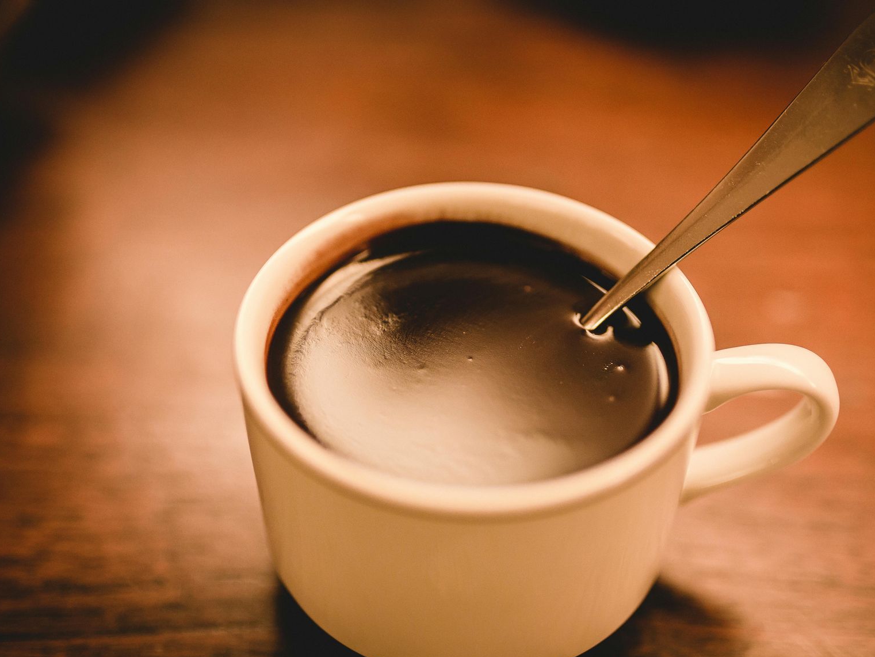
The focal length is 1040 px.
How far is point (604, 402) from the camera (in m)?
0.182
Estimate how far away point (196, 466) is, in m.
0.223
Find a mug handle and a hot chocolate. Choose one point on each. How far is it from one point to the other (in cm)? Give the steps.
Mug handle: pixel (772, 433), depth ≈ 18.9 cm
Hot chocolate: pixel (467, 357), depth ≈ 18.7 cm
Difference across the image ≈ 5.7 cm
Depth difference = 18.9 − 18.7 = 0.2 cm
Total distance = √(difference across the image² + depth difference²) = √(5.7² + 0.2²) = 5.7 cm
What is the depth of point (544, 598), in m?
0.163
